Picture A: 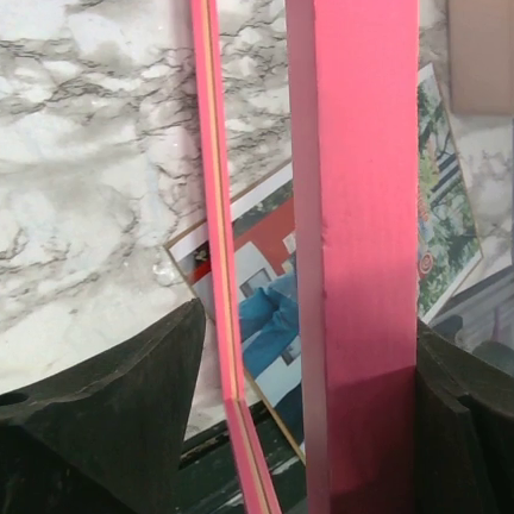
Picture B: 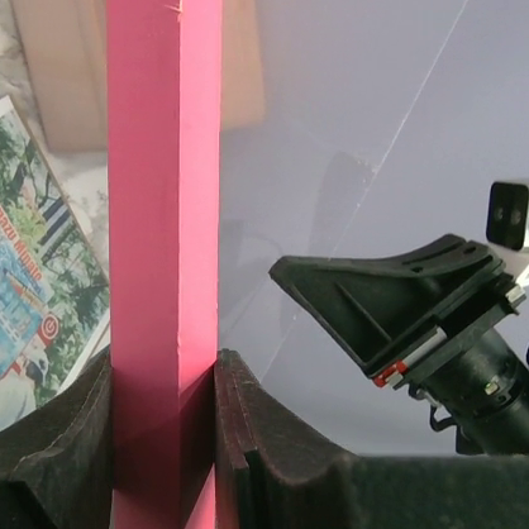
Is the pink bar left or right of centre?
left
